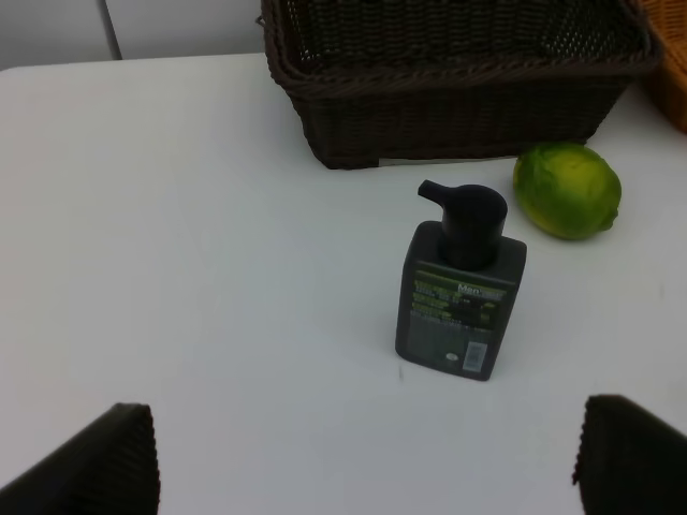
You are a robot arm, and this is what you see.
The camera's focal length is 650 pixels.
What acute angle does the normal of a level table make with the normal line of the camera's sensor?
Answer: 40 deg
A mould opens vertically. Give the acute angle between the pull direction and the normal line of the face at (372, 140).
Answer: 78 deg
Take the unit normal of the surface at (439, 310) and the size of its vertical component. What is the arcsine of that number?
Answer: 2 deg
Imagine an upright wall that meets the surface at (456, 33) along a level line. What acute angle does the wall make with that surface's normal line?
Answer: 68 deg
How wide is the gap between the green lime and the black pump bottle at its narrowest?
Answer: 11.4 centimeters
